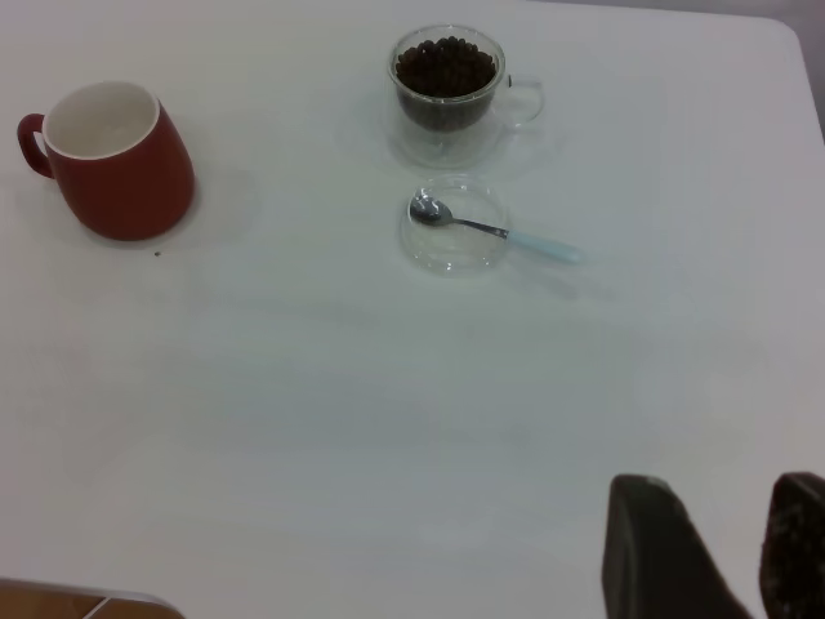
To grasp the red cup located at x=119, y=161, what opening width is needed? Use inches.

Probably around 3.5in.

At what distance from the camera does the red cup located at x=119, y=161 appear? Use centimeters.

It's 51.8cm away.

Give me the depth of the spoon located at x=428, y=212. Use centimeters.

Around 60.0cm.

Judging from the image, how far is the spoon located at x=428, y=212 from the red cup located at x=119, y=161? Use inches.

Best guess: 8.7in.

